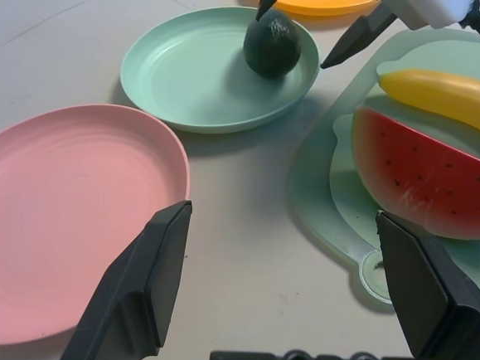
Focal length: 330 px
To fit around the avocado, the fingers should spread fifty-nine millimetres.
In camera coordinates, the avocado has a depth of three hundred nineteen millimetres.
